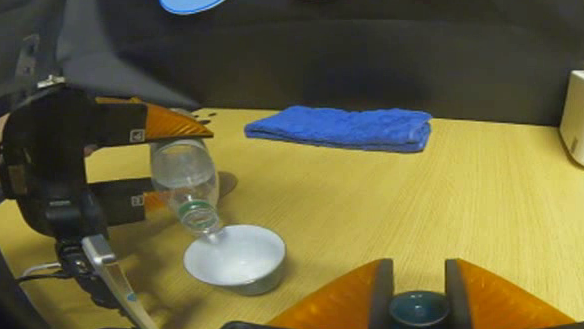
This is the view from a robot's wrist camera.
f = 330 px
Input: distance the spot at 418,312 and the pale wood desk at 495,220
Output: 0.256 m.
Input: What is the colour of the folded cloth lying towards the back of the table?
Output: The folded cloth is blue.
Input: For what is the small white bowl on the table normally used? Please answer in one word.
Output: Holding
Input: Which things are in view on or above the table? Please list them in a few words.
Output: Bottle, bowl, folded cloth, robotic grippers, dark teal round object
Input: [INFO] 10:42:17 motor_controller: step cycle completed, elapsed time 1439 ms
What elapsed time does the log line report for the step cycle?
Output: The log line reports an elapsed time of 1439 ms.
